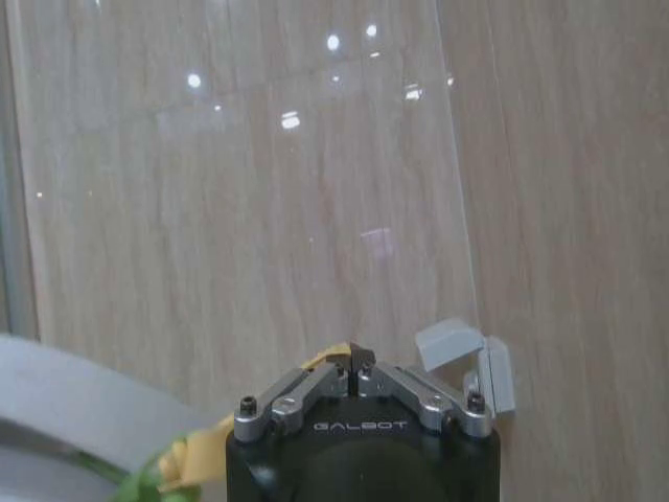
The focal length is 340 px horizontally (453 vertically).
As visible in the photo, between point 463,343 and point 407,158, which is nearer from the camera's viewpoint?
point 463,343

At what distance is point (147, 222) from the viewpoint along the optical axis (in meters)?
0.770

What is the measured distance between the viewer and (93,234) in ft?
2.572

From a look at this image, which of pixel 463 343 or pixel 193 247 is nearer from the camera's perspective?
pixel 463 343

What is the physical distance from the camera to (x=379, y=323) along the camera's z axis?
28.24 inches

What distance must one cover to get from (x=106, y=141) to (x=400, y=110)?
26.53 inches

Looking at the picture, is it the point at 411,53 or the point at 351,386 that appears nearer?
the point at 351,386

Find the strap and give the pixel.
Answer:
(200, 455)

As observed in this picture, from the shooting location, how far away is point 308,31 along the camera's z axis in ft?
2.392

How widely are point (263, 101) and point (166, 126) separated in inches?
9.03

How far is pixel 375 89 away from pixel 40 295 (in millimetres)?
855

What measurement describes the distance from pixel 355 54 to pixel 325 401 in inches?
26.62

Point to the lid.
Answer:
[74,402]

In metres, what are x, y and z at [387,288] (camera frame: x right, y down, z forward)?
(0.102, 0.047, 0.716)

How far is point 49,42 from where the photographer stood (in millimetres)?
803

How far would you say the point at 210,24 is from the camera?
2.483ft

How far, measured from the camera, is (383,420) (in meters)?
0.137

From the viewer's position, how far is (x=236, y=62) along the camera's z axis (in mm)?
749

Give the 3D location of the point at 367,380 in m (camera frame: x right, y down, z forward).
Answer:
(0.014, 0.045, 0.169)
